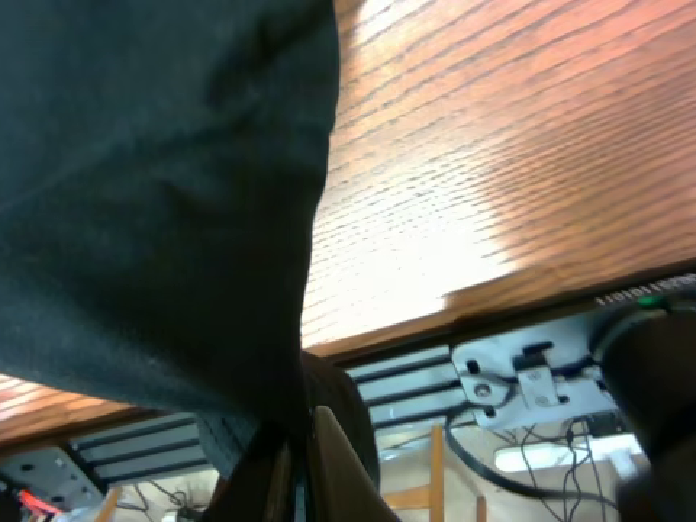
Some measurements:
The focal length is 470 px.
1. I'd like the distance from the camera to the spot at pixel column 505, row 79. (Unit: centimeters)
22.6 centimeters
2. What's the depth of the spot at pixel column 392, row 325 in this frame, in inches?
11.6 inches
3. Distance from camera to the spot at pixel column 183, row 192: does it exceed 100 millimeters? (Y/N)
Y
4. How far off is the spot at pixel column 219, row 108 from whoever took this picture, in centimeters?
22.3 centimeters
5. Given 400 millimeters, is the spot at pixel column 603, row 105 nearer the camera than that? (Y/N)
Y
